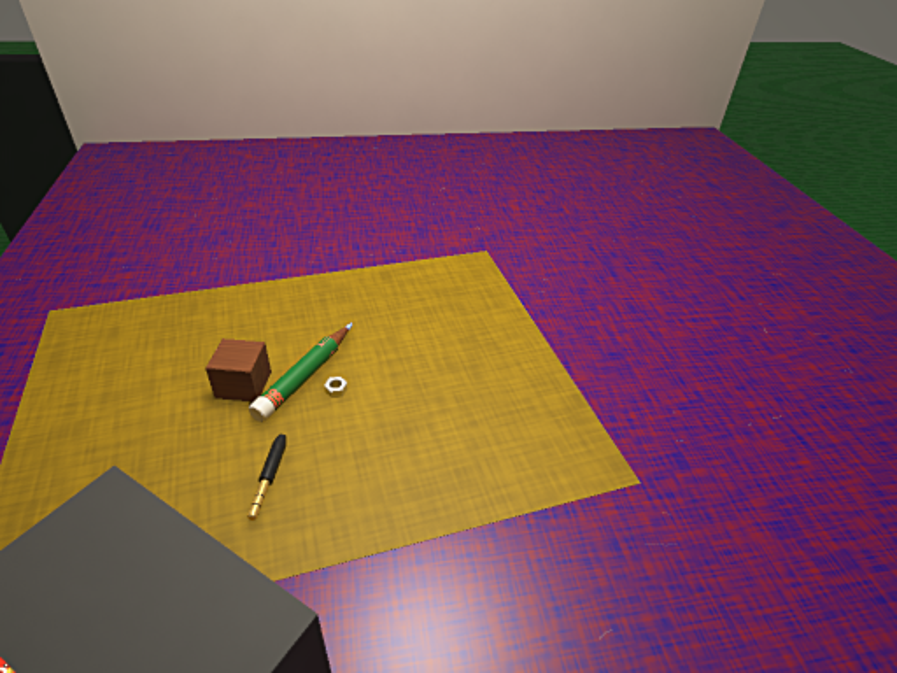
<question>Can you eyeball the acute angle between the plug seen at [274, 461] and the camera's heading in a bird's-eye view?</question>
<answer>2°</answer>
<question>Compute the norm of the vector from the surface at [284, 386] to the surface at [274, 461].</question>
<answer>0.071 meters</answer>
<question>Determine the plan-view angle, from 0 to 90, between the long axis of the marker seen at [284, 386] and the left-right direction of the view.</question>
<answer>62°</answer>
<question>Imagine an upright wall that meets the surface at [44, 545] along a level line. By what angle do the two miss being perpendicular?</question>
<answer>0°</answer>
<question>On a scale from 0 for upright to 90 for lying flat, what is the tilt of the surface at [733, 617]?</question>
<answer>90°</answer>
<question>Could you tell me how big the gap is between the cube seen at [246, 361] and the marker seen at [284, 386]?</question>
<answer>0.005 meters</answer>
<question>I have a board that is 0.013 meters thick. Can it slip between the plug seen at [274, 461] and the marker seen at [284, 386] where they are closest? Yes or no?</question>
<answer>yes</answer>
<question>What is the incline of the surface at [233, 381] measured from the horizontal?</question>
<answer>90°</answer>
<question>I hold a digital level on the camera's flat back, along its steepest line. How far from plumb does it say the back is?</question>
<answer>41°</answer>
